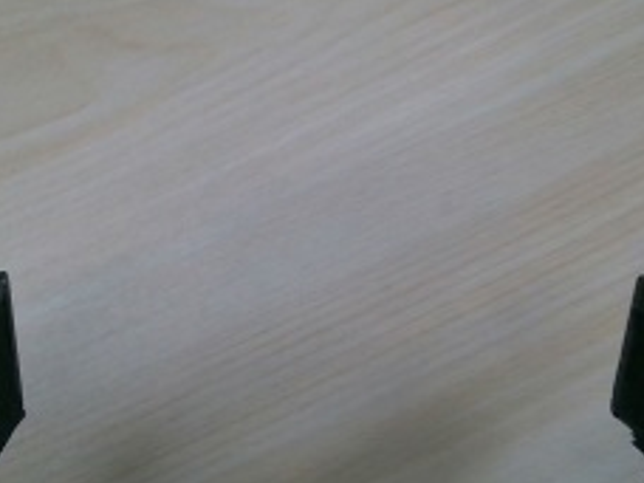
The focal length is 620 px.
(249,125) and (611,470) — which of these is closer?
(611,470)

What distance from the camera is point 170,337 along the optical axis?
0.421 feet

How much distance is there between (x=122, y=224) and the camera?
137mm

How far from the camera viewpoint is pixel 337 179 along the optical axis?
0.15 m

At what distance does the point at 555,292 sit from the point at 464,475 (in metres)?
0.04

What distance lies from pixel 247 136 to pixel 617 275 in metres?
0.09

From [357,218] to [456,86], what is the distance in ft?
0.15

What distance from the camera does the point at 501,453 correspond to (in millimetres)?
124

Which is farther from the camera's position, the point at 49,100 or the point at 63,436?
the point at 49,100

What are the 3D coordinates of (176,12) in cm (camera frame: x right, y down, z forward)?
(-3.9, -6.1, 16.2)

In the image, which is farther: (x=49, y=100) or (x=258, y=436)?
(x=49, y=100)

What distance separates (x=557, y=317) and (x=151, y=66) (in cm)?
11.4

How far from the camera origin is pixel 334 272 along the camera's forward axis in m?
0.14

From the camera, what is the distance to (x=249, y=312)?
132 mm

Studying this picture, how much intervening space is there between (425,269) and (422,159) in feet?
0.09

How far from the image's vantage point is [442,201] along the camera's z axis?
0.478 ft

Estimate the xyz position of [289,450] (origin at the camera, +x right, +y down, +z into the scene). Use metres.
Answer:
(-0.007, 0.042, 0.122)

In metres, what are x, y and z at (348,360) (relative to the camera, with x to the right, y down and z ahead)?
(0.005, 0.025, 0.130)

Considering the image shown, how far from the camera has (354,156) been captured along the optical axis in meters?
0.15

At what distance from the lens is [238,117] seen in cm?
15.1

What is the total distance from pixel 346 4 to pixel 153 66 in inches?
2.13
